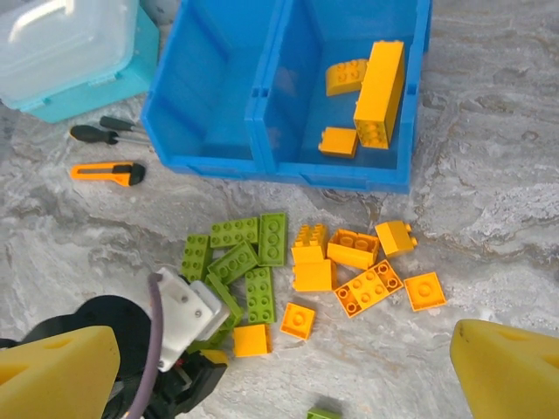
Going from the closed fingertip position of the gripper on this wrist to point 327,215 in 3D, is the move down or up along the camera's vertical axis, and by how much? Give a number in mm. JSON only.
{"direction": "up", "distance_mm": 29}

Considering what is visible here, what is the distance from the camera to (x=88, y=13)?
1.590 ft

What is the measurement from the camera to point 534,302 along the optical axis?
31.1cm

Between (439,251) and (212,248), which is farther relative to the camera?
(212,248)

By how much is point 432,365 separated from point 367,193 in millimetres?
188

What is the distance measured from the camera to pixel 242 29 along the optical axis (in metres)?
0.488

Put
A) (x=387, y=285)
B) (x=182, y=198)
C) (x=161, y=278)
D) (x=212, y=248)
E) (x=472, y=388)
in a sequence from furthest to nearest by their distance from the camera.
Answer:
(x=182, y=198)
(x=212, y=248)
(x=387, y=285)
(x=161, y=278)
(x=472, y=388)

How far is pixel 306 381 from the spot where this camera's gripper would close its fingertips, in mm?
303

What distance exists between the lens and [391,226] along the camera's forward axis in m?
0.347

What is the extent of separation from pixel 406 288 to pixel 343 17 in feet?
1.104

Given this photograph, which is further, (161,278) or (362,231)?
(362,231)

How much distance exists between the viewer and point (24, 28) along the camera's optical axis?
53.7cm

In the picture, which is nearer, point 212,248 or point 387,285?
point 387,285

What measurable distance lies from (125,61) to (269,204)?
31.8 centimetres

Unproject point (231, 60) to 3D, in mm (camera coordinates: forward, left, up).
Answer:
(526, 76, 231)

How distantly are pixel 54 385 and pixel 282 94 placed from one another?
1.140 feet

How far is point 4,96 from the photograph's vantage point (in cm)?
55.5

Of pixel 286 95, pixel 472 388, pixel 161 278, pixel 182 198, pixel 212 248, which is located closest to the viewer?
pixel 472 388

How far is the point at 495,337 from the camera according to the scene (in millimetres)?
78

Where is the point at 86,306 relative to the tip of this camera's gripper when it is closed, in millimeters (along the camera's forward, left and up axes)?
(122, 124, -26)

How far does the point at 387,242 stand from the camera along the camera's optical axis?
13.43 inches

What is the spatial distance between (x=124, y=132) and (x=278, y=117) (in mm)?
325

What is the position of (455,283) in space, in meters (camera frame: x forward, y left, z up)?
(0.337, -0.174, -0.073)

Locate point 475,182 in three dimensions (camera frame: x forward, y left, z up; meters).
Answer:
(0.358, -0.206, 0.029)

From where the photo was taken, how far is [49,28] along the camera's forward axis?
0.512m

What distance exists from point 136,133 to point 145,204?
13.2 centimetres

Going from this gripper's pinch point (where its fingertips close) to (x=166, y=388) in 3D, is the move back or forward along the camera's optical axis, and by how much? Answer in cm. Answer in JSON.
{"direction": "forward", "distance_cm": 20.5}
